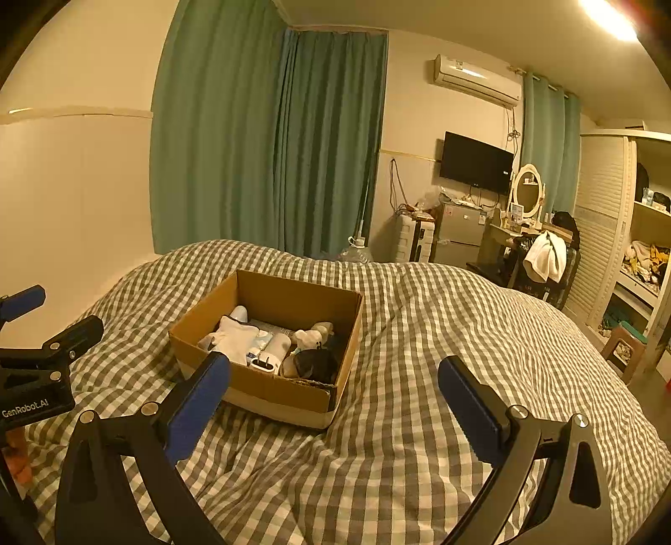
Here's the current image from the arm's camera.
Of the pair pixel <489, 374> and pixel <172, 205>, the one farther out is pixel <172, 205>.
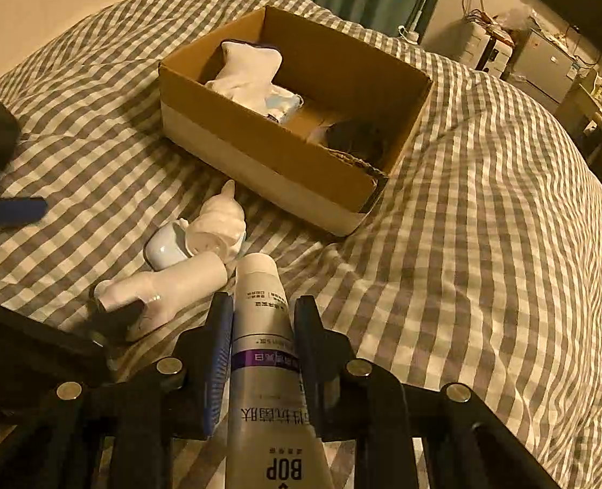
Of the pair pixel <330, 300> and pixel <227, 44>, the one farther out is pixel <227, 44>.
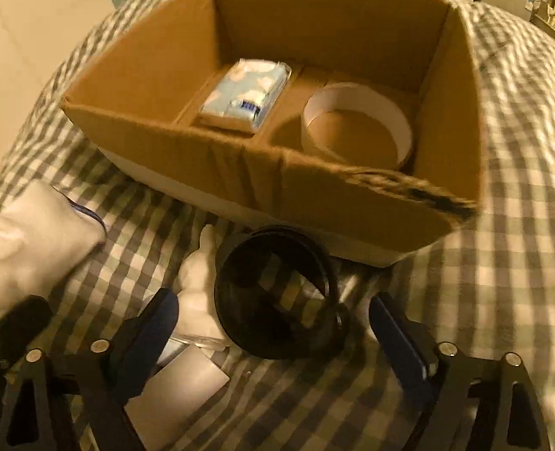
Of the pair pixel <384, 118> and pixel <460, 79>, the one farther out is pixel <384, 118>.
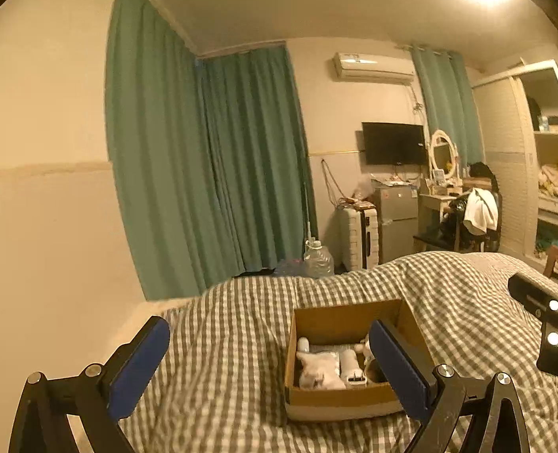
Of the pair pixel <264, 250> and pixel <423, 219>, the one farther out is pixel <264, 250>.
